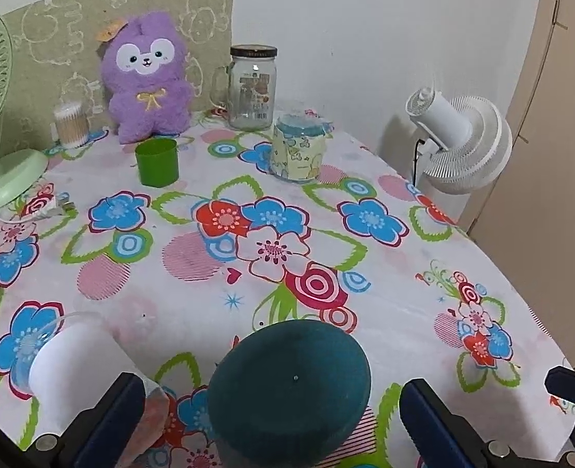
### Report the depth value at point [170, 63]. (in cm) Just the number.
42.0

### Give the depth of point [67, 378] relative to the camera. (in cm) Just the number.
12.0

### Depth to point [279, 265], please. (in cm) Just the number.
28.3

